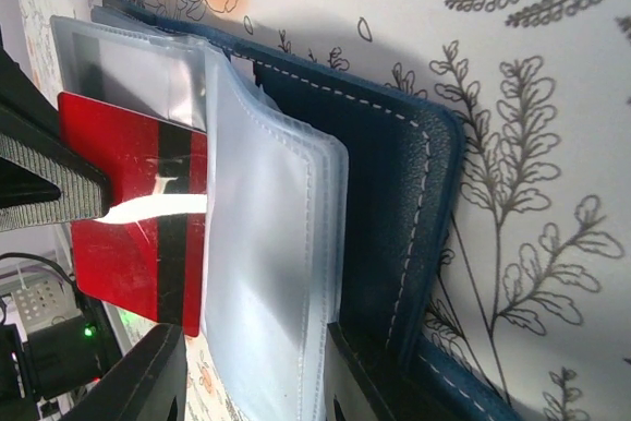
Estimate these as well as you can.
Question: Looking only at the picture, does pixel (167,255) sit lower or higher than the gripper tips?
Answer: higher

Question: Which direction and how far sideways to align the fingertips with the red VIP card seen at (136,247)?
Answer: left by 1.7 in

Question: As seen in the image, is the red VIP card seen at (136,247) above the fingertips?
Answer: yes

